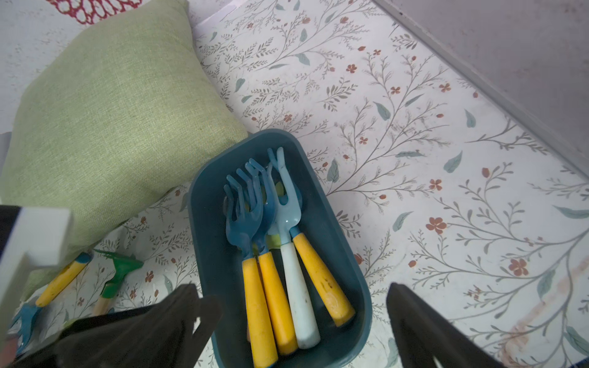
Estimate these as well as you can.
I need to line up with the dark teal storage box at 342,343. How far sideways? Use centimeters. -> 4.8 cm right
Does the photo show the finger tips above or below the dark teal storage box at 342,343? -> above
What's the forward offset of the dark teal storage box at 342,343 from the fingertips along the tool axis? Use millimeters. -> 50 mm
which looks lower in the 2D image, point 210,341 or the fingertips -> point 210,341
